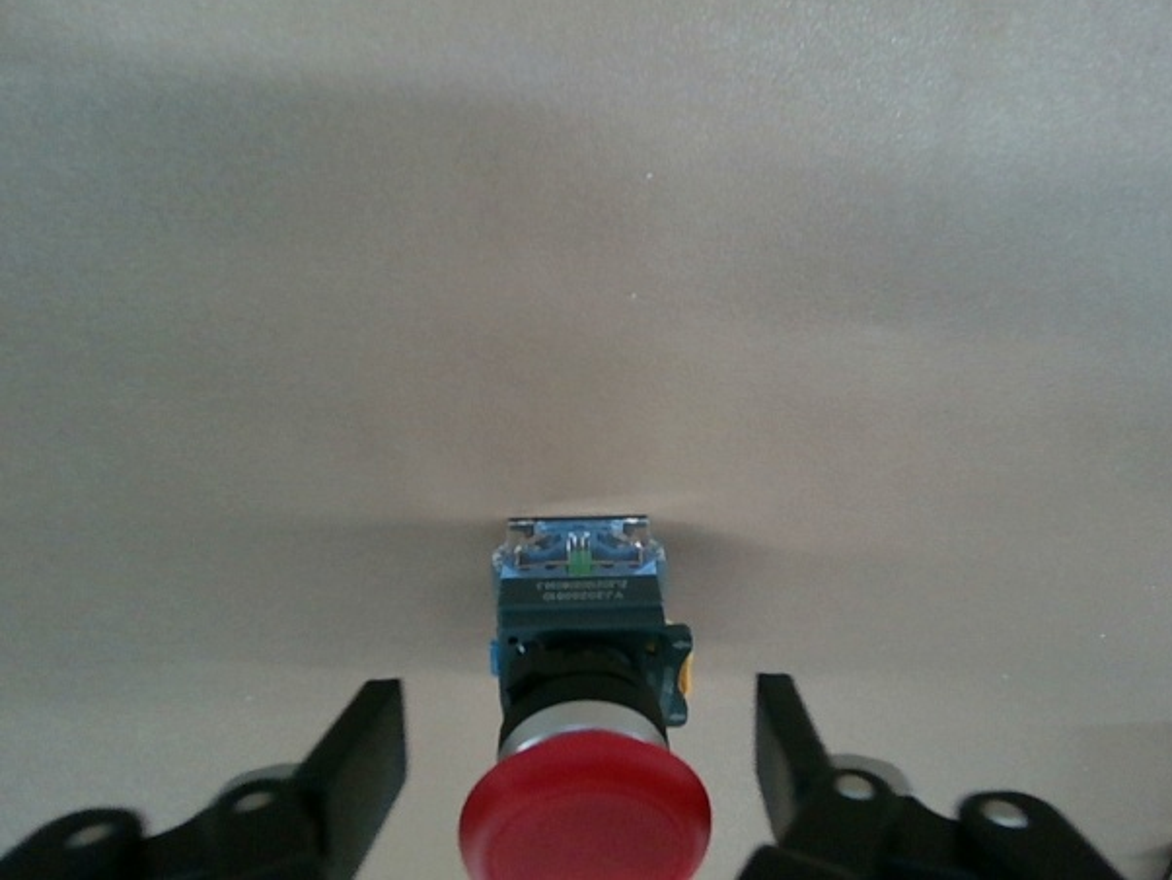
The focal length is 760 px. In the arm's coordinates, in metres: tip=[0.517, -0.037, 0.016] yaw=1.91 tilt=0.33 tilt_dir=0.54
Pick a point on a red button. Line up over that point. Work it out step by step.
Red button: pixel (594, 803)
Spot straight below the gripper: (579, 626)
Error right in the image ≈ 0.002 m
Error up in the image ≈ 0.031 m, after correcting for the viewing angle (in raw pixels, the point is below the landing spot)
Image right, in the arm's axes = (cos(yaw), sin(yaw)) = (cos(1.91), sin(1.91)) = (-0.333, 0.943)
Image up, in the arm's axes = (-sin(yaw), cos(yaw)) = (-0.943, -0.333)
Move = error right · image right + error up · image up = 0.002 · (-0.333, 0.943) + 0.031 · (-0.943, -0.333) = (-0.030, -0.008) m
Goal = tip + move = (0.517, -0.037) + (-0.030, -0.008) = (0.487, -0.045) m
Length of the move = √((-0.030)² + (-0.008)²) = 0.031 m
Lined up to begin with (within 0.02 m)? 0.031 ≥ 0.02, so no
